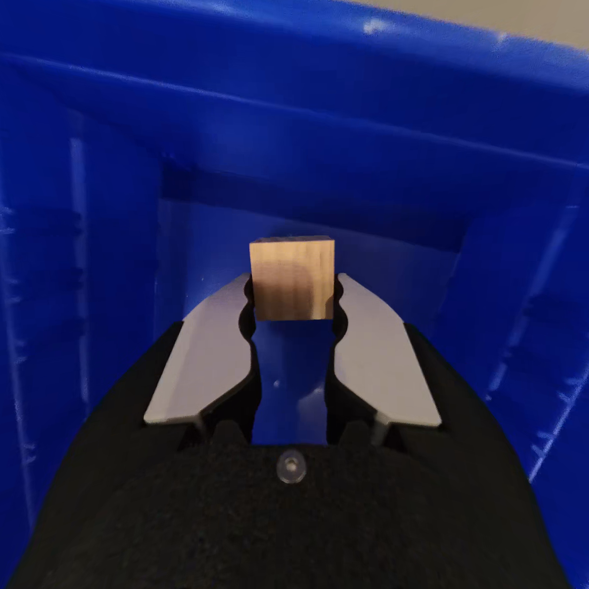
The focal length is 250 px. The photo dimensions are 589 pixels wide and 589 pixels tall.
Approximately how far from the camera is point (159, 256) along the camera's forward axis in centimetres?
15.5

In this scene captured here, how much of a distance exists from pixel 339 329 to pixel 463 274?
9.2 centimetres

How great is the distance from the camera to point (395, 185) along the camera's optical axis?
0.113 m

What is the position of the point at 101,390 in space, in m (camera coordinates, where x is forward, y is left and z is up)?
(0.133, 0.104, -0.052)

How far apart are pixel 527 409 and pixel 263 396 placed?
14.3 cm

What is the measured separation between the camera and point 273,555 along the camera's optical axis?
3.9 cm

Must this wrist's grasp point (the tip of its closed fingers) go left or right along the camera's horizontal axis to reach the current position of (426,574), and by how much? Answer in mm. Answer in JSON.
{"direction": "right", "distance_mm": 21}

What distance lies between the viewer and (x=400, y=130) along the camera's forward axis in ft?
0.230

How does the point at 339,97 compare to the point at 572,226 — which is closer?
the point at 339,97

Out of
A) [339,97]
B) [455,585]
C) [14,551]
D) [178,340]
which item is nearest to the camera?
[455,585]

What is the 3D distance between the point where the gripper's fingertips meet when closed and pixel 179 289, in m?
0.076

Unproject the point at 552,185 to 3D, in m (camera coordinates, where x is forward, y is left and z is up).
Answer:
(0.085, -0.088, 0.037)

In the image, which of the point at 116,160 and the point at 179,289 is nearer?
the point at 116,160

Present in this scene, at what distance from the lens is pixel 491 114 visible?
0.058m

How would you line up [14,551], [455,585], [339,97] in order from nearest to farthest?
1. [455,585]
2. [339,97]
3. [14,551]

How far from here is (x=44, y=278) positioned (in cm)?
9.4

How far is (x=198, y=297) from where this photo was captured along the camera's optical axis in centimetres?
16.2

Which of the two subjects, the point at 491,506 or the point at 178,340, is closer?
the point at 491,506

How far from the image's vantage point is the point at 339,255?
152mm

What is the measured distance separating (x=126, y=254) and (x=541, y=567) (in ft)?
0.559

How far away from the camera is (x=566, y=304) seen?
0.303ft

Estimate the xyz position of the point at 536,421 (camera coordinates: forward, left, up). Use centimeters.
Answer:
(9.6, -9.4, -5.0)

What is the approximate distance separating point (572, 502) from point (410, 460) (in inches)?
3.38

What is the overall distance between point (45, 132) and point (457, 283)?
0.199 m

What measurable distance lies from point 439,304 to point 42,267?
0.198m

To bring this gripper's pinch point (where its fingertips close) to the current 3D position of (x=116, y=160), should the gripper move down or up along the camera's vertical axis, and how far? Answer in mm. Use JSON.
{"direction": "up", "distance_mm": 51}

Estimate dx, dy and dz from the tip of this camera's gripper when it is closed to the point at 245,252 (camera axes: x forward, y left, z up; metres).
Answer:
(0.010, 0.029, 0.017)
